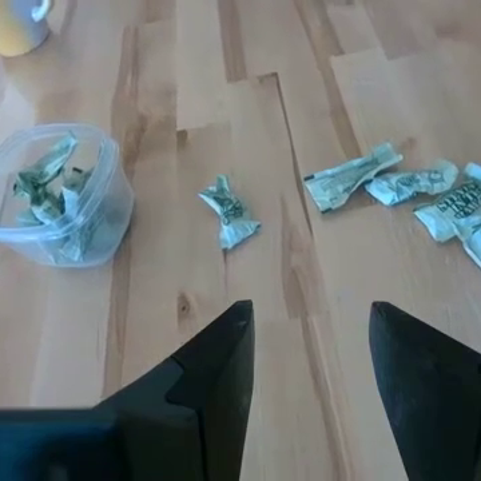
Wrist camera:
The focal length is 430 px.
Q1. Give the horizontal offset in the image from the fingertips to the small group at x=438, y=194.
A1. Right 8.8 cm.

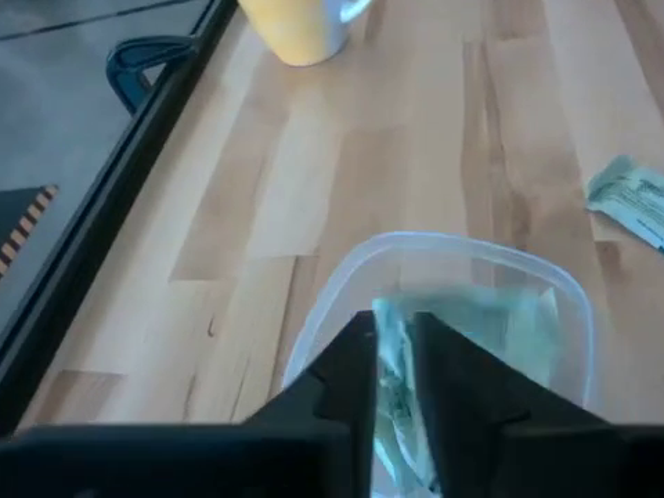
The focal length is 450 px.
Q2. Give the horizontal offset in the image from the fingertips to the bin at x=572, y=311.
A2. Right 8.0 cm.

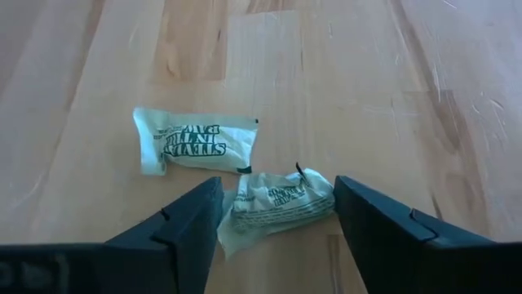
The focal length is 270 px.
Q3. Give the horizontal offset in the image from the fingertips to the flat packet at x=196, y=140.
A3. Left 3.8 cm.

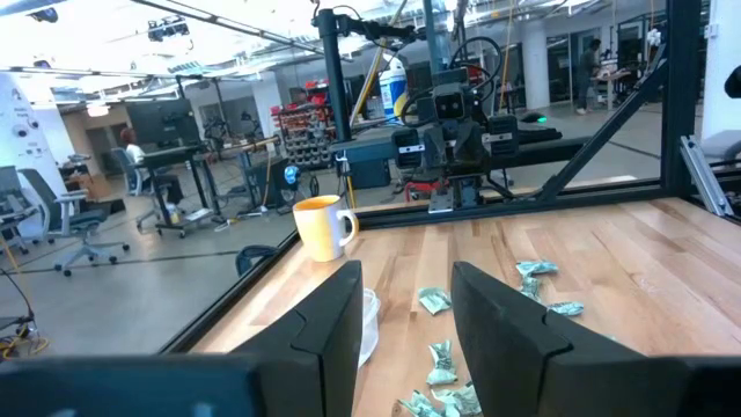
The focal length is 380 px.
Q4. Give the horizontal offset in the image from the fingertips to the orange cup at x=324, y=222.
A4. Left 8.0 cm.

